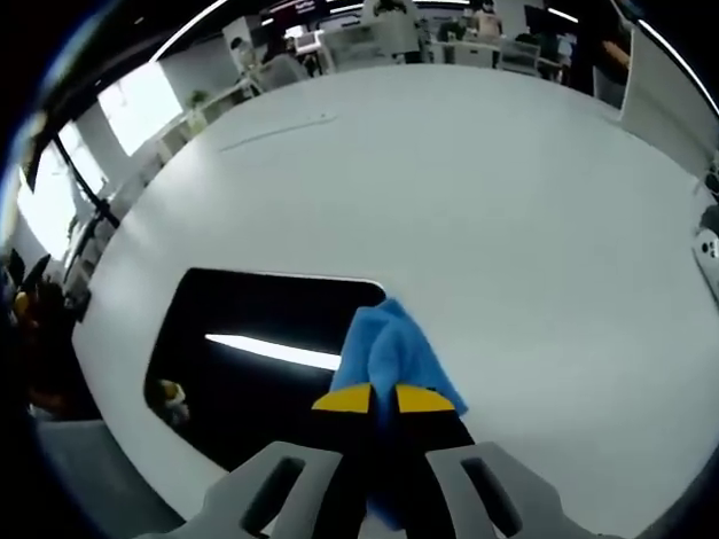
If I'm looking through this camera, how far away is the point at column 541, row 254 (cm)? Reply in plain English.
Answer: From the lens, the point at column 541, row 254 is about 15.4 cm away.
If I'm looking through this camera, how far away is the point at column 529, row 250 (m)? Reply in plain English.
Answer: From the viewpoint of this photo, the point at column 529, row 250 is 0.158 m away.
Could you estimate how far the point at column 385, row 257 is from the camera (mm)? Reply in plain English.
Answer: In camera coordinates, the point at column 385, row 257 has a depth of 182 mm.
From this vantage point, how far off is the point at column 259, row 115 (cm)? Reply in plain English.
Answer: Looking through the camera, the point at column 259, row 115 is about 55.8 cm away.
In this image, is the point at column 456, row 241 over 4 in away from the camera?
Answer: yes
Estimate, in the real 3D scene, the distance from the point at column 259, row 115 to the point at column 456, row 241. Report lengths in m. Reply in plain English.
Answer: Between the point at column 259, row 115 and the point at column 456, row 241, the distance is 0.681 m.
